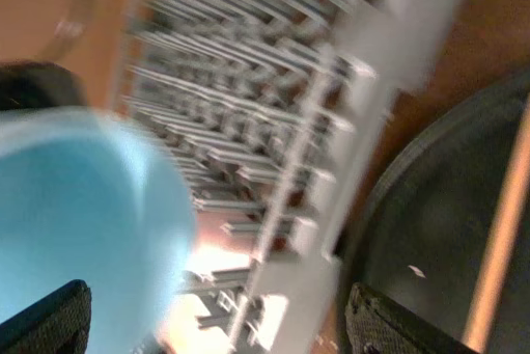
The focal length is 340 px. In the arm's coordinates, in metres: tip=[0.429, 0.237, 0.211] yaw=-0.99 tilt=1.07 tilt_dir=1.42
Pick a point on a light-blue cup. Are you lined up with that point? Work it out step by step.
Light-blue cup: pixel (101, 220)
Spot straight below the gripper: (481, 267)
Error right in the picture ≈ -0.054 m
Error up in the picture ≈ 0.023 m
Picture right, in the arm's axes = (cos(yaw), sin(yaw)) = (cos(-0.99), sin(-0.99)) = (0.549, -0.836)
Picture up, in the arm's axes = (-sin(yaw), cos(yaw)) = (0.836, 0.549)
Move = error right × picture right + error up × picture up = -0.054 × (0.549, -0.836) + 0.023 × (0.836, 0.549) = (-0.010, 0.058) m
Target = tip + move = (0.429, 0.237) + (-0.010, 0.058) = (0.419, 0.295) m
Distance to move = √((-0.010)² + 0.058²) = 0.059 m
Lined up (within 0.02 m)? 0.059 ≥ 0.02, so no
